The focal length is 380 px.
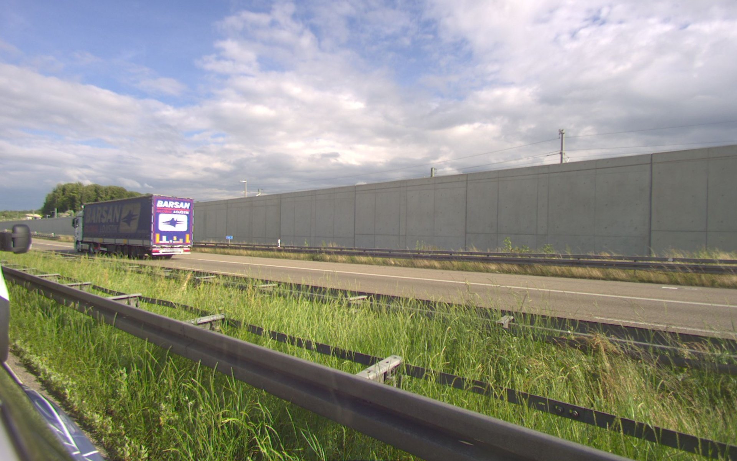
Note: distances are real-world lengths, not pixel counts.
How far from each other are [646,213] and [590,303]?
1376 centimetres

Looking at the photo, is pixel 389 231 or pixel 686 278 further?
pixel 389 231

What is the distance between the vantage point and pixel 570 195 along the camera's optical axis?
21773mm

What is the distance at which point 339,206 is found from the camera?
3341 cm

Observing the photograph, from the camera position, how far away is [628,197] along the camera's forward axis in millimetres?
20047

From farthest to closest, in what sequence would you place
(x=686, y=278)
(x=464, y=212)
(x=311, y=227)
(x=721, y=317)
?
(x=311, y=227) > (x=464, y=212) > (x=686, y=278) > (x=721, y=317)

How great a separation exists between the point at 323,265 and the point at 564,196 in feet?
47.3

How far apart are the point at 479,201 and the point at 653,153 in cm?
936

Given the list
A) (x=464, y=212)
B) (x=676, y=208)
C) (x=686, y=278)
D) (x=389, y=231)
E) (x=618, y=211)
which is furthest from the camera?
(x=389, y=231)

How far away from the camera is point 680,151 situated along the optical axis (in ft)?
61.6

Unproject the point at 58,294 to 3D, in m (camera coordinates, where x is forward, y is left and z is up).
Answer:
(5.89, 4.67, -0.98)

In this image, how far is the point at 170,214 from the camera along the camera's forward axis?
71.7 feet

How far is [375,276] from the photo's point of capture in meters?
15.8

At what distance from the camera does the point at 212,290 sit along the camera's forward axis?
698 cm

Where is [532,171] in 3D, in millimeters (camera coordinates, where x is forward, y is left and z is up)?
(23149, -10265, 3404)

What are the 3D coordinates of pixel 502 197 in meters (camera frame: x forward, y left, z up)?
(24.27, -8.87, 1.97)

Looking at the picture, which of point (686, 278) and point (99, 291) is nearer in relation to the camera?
point (99, 291)

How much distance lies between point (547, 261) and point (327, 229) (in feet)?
68.2

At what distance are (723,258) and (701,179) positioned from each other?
5.29 meters

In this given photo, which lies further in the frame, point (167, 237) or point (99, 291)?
point (167, 237)

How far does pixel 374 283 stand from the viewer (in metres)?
13.2

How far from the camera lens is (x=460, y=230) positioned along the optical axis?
26.1 meters

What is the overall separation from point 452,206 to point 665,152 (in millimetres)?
11708
